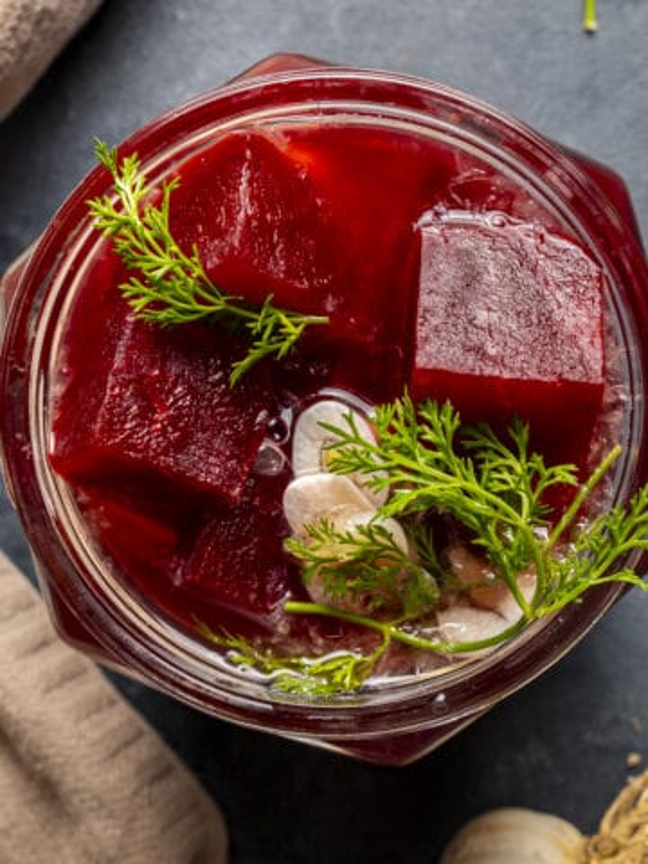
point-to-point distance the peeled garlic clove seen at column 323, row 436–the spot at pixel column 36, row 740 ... 10.0 cm
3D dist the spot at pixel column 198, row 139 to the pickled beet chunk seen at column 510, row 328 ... 5.3 cm
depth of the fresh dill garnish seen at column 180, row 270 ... 26.5 cm
